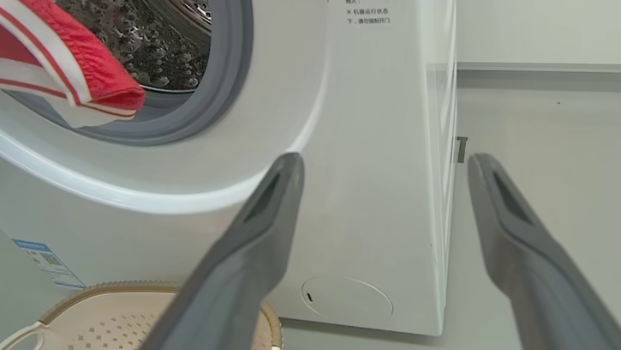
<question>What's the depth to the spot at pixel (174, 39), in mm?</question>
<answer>About 708 mm.</answer>
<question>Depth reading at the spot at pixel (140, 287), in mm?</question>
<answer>Depth: 512 mm.</answer>
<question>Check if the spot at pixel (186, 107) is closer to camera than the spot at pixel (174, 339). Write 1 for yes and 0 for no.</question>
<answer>0</answer>
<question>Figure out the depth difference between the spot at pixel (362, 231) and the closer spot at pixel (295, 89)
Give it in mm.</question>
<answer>65 mm more distance.</answer>
